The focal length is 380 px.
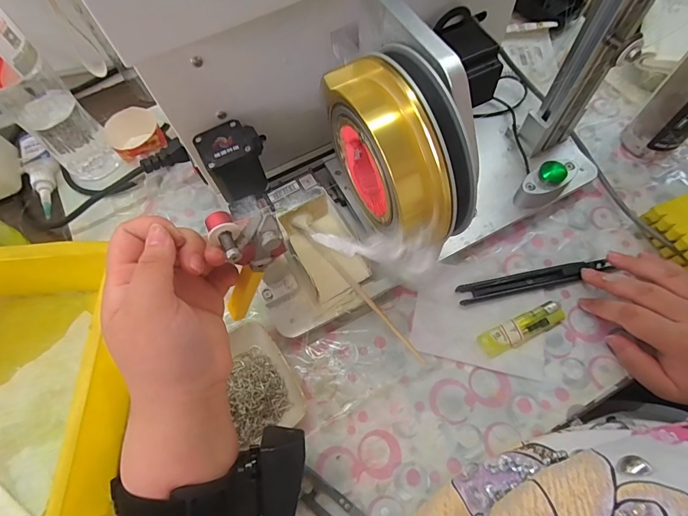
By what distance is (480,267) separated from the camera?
361mm

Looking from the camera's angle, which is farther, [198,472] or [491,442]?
[491,442]

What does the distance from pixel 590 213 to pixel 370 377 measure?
0.898 ft

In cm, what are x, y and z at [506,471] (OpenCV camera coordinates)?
(10.8, 14.3, 25.4)

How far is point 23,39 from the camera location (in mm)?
322

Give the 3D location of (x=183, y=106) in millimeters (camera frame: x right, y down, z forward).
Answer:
(-126, -119, 299)

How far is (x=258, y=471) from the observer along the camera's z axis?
24.1 centimetres

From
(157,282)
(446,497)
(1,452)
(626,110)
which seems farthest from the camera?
(626,110)

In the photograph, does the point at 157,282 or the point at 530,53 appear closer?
the point at 157,282

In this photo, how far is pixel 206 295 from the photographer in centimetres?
26.2

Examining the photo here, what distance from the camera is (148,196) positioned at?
1.359 feet

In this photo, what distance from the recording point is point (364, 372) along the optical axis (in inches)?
12.98

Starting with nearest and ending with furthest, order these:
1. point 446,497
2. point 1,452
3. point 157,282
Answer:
point 157,282 < point 446,497 < point 1,452

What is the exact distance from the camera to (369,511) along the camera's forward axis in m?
0.286

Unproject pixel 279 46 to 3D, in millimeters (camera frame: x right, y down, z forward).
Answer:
(-51, -166, 298)

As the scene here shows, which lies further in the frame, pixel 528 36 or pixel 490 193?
pixel 528 36

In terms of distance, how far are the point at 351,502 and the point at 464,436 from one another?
4.00 inches

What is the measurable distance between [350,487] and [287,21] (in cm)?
35.7

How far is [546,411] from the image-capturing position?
308 millimetres

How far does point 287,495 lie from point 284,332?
123 mm

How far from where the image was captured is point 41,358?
1.123 feet

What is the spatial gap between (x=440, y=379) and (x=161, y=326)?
0.226 m

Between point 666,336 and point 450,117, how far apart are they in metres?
0.266
